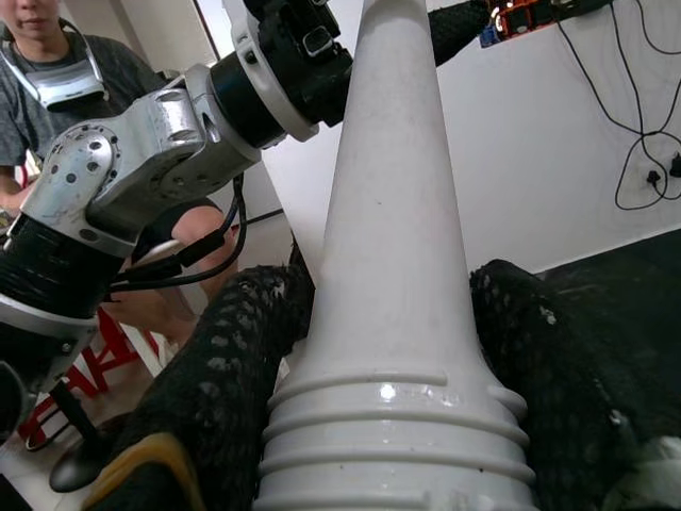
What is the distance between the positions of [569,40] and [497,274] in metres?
1.273

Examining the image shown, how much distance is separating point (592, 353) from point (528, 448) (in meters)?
0.019

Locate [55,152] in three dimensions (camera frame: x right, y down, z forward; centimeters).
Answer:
(-16.2, -5.5, 24.3)

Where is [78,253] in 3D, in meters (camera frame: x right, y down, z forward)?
(-0.151, 0.003, 0.245)

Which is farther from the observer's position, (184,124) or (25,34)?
(25,34)

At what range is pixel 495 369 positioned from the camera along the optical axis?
0.079 metres

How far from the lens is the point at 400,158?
10.6 cm

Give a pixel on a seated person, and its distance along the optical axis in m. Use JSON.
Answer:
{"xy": [30, 104], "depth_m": 1.049}

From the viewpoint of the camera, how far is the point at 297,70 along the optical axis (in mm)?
218

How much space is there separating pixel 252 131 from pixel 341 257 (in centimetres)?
16.7

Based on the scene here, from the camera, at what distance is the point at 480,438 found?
6.2 cm

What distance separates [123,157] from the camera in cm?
23.5

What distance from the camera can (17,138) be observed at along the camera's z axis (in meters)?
1.051

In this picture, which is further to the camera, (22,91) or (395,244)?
(22,91)

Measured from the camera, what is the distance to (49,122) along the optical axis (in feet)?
3.478

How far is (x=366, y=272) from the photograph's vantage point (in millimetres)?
84

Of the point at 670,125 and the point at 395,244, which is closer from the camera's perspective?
the point at 395,244
